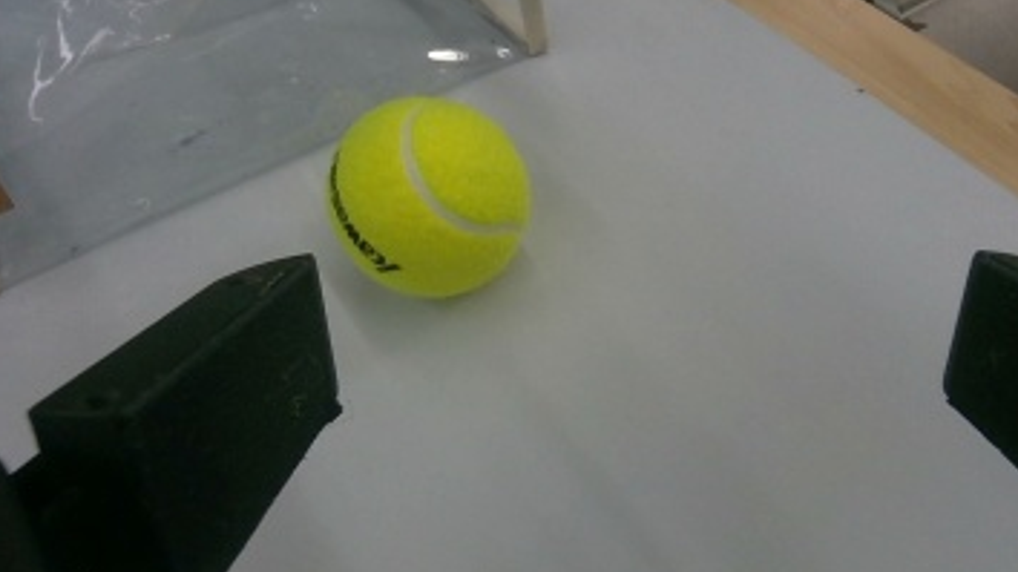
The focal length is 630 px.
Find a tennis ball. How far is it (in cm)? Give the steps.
Location: (427, 179)
Edges: (417, 295), (442, 98)
Span in the image = √((442 - 417)² + (295 - 98)²) = 199 px
Physical span ≈ 6.3 cm
Distance from the camera = focal length × physical span / span in the image = 630 × 6.3 / 199 = 19.9 cm
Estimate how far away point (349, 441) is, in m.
0.200
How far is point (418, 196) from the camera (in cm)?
18.3
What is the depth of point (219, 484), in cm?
6.5
